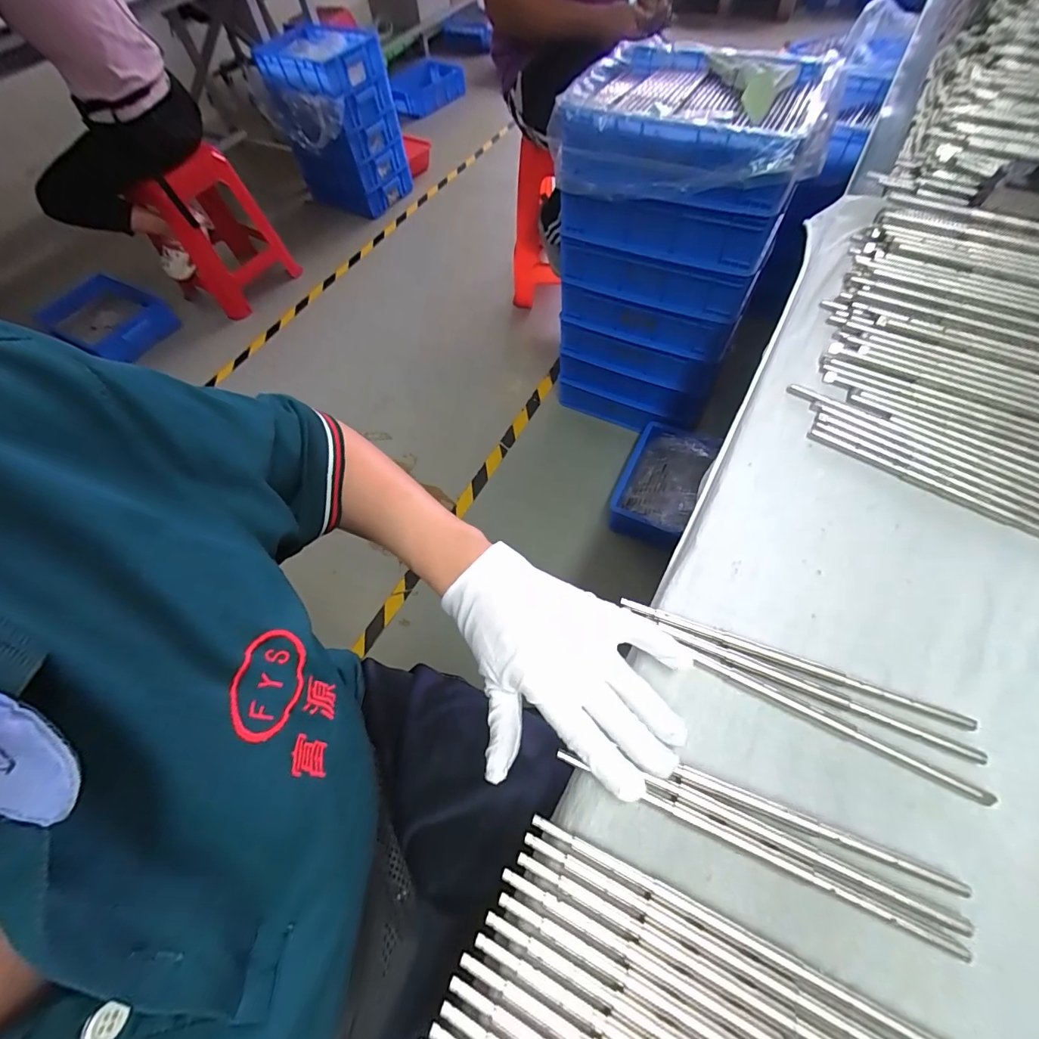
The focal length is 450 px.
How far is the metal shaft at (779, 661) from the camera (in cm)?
28.6
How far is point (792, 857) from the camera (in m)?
0.239
